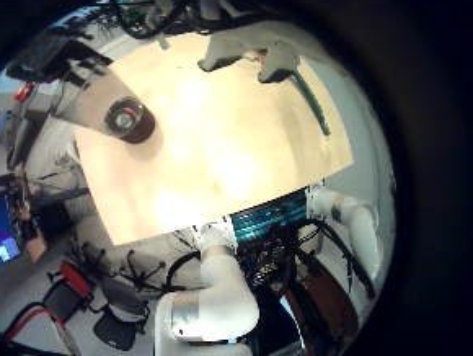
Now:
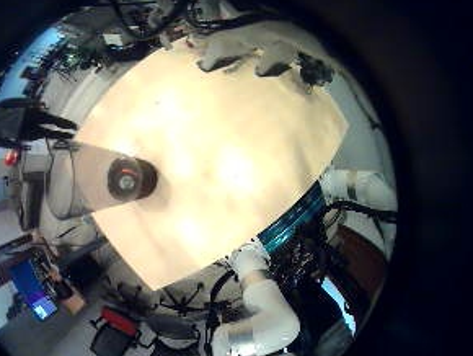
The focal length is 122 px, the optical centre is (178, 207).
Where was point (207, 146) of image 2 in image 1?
[210, 116]
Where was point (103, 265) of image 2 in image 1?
[74, 219]
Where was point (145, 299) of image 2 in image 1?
[106, 265]
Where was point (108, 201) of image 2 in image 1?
[102, 119]
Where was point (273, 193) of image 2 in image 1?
[257, 180]
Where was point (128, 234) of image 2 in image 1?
[106, 177]
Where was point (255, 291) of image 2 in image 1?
[214, 264]
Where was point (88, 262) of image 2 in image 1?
[61, 212]
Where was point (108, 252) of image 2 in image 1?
[82, 206]
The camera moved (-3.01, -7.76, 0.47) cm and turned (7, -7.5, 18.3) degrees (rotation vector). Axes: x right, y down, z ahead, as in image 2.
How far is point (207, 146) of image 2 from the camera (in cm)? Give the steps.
In image 1: (210, 116)
Lens distortion: too large to triangulate
Depth ≈ 30.6 cm
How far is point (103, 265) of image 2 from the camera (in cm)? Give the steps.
In image 1: (74, 219)
Lens distortion: too large to triangulate
Depth ≈ 151.8 cm
